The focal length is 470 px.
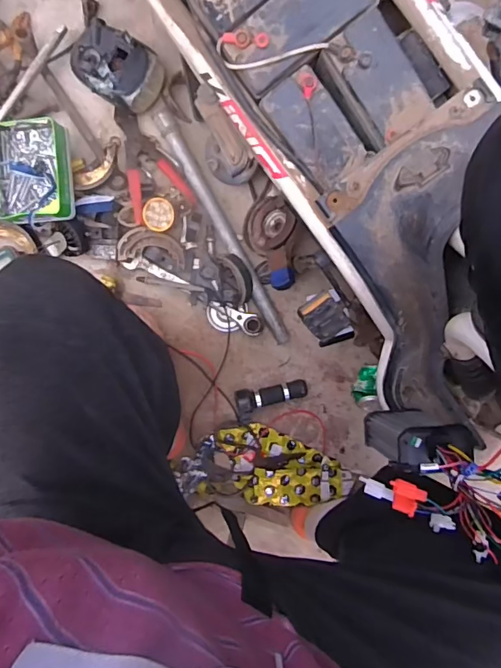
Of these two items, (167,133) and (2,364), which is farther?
(167,133)

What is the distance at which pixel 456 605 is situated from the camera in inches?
18.34

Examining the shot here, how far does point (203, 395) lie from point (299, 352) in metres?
0.195

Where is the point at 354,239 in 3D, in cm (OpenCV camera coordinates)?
(12.0, -11.0, 54.4)

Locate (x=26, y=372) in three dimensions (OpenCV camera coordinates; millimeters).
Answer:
(-186, 32, 389)

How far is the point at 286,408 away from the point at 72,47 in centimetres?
71.0

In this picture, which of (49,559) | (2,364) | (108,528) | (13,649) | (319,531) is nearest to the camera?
(13,649)

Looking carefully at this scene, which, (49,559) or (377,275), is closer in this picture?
(49,559)

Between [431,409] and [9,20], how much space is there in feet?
2.953

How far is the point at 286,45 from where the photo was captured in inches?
21.29

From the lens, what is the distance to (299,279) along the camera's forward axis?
86.0 centimetres

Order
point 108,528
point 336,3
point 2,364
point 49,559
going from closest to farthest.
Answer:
point 49,559 → point 2,364 → point 108,528 → point 336,3

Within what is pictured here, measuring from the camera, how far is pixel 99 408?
16.54 inches

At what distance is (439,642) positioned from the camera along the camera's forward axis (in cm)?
46.2

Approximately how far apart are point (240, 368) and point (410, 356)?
0.318 meters

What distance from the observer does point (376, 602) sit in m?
0.496

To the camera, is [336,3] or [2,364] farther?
[336,3]

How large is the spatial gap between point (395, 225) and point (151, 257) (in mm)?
434

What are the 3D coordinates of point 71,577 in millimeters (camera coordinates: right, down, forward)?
(-91, 125, 240)

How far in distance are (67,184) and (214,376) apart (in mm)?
403

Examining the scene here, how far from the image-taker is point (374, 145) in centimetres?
57.5

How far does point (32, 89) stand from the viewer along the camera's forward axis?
0.783m

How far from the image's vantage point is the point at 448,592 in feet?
1.560
